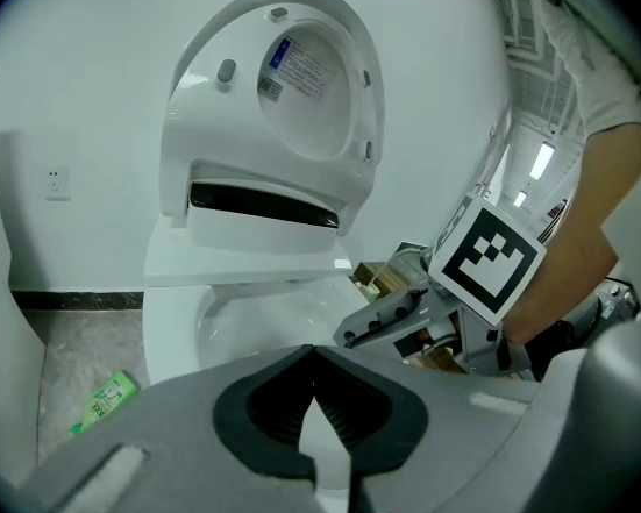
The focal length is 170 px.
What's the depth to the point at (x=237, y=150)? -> about 0.202 m
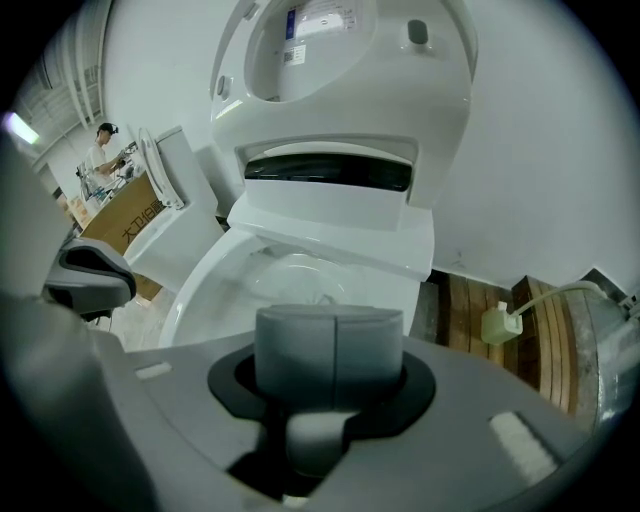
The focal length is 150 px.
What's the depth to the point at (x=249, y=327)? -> about 0.334 m
